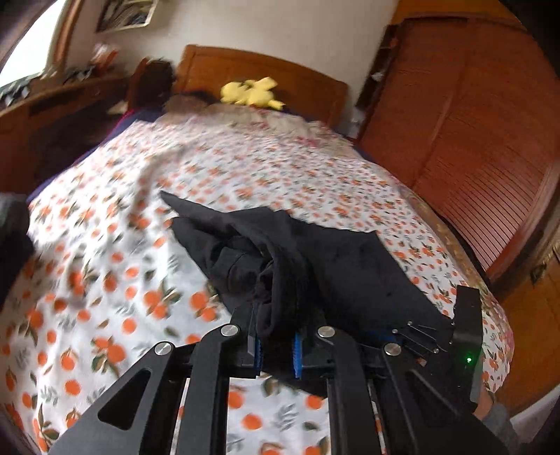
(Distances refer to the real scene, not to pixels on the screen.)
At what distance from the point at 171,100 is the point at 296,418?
1673mm

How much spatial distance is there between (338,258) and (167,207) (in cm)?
35.4

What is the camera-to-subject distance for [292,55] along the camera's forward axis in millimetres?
1407

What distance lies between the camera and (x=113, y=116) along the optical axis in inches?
36.42

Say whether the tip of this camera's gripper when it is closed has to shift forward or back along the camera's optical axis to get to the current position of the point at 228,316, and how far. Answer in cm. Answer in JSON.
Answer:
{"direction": "forward", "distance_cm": 14.1}

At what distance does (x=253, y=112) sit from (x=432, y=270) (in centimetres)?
141.0

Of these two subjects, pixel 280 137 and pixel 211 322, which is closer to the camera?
pixel 211 322

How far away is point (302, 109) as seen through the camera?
1650 mm

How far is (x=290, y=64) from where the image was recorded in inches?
56.11

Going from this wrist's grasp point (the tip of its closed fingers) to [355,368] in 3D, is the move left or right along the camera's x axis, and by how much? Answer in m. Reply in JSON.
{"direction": "right", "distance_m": 0.024}

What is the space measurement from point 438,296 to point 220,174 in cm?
67.8

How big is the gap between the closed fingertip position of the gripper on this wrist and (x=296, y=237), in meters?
0.25

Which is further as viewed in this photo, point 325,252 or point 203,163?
point 203,163

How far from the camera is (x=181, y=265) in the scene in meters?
0.31

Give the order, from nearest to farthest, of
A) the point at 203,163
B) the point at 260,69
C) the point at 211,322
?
1. the point at 211,322
2. the point at 203,163
3. the point at 260,69

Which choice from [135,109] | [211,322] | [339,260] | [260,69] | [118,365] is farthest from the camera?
[260,69]

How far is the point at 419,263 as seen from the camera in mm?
516

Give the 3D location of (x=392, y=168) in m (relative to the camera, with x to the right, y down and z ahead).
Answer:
(0.759, -0.449, 1.244)

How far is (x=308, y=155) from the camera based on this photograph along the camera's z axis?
95.5cm

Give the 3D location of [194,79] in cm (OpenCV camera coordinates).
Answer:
(-68.8, -128.2, 132.9)

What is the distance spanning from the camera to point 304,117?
1582 millimetres

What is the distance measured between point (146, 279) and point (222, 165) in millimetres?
453

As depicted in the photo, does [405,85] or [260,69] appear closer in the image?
[405,85]

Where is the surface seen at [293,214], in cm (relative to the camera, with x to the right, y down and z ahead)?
(3.5, -5.3, 51.6)

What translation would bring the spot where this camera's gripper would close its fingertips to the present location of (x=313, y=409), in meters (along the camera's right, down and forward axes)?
(0.041, 0.168, 0.058)

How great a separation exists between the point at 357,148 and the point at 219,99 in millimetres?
1125

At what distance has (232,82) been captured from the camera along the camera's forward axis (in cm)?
133.2
